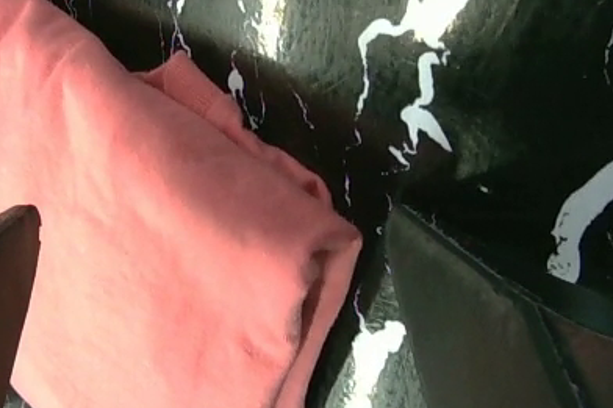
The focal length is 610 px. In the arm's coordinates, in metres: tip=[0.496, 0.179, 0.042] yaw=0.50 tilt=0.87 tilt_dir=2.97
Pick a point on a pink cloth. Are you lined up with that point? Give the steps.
Pink cloth: at (197, 260)
Going straight down, the gripper lands at: (222, 212)
Error right in the image ≈ -0.008 m
Error up in the image ≈ -0.016 m
Image right, in the arm's axes = (cos(yaw), sin(yaw)) = (cos(0.50), sin(0.50)) = (0.878, 0.479)
Image up, in the arm's axes = (-sin(yaw), cos(yaw)) = (-0.479, 0.878)
Move = error right × image right + error up × image up = -0.008 × (0.878, 0.479) + (-0.016) × (-0.479, 0.878) = (0.001, -0.018) m
Target = tip + move = (0.496, 0.179) + (0.001, -0.018) = (0.497, 0.161) m
Distance to move = √(0.001² + (-0.018)²) = 0.018 m
Lined up (within 0.02 m)? 0.018 < 0.02, so yes
